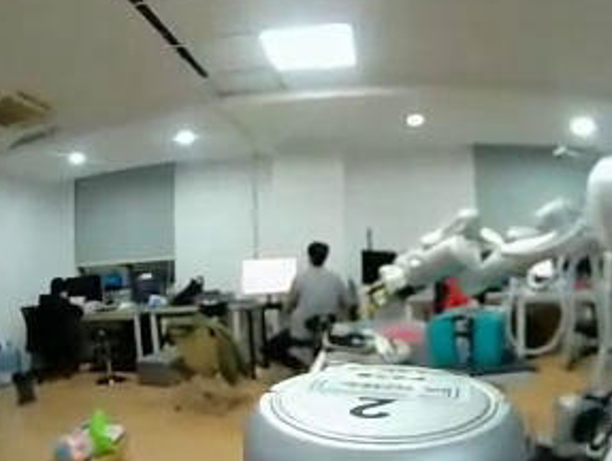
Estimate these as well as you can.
Farther one, the spot at pixel <478, 133> or the spot at pixel <203, 321>? Answer: The spot at pixel <478, 133> is further.
Need depth of the spot at pixel <293, 30> from the camera. Measure in metres. Answer: Somewhere near 2.77 metres.
What's the distance between the spot at pixel <203, 186> and the spot at pixel <203, 321>, in metres? Answer: That's roughly 2.05 metres.
Which is further off, the spot at pixel <133, 75> or the spot at pixel <363, 167>? Answer: It's the spot at pixel <363, 167>.
Need depth of the spot at pixel <514, 212> from the camera. Measure in metres. Answer: Looks like 4.47 metres.
what is distance between the spot at pixel <293, 30> and the spot at pixel <133, 75>
Measure in metres. Answer: Looks like 1.32 metres.
Depth of the spot at pixel <203, 186> from the viewer, in metres? Answer: The spot at pixel <203, 186> sits about 5.13 metres away.
